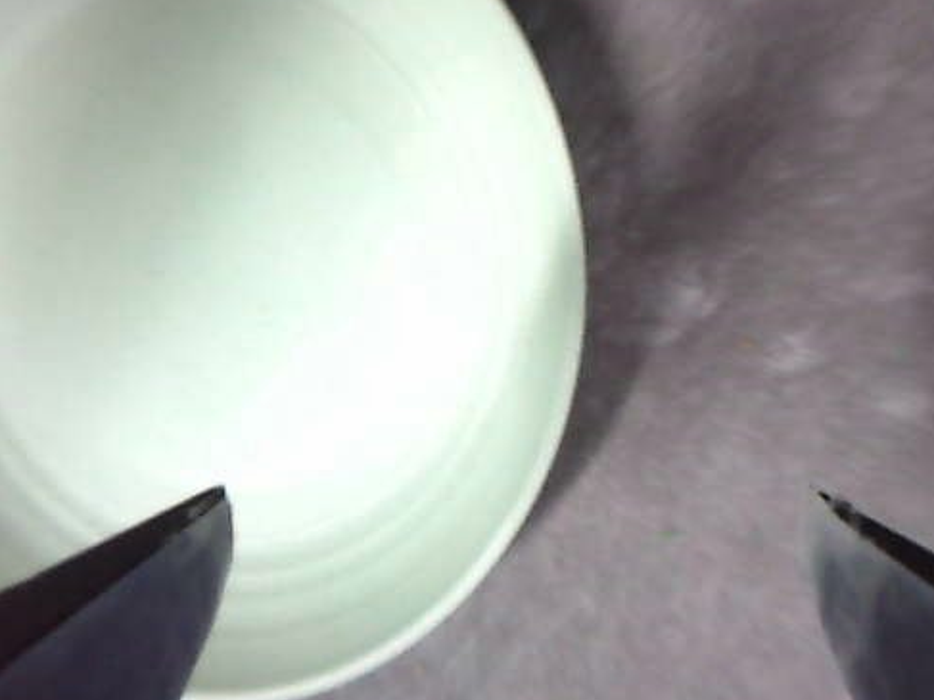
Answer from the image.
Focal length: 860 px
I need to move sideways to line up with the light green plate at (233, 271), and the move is 7.4 centimetres to the left.
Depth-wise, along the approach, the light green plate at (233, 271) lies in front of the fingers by 9.2 centimetres.
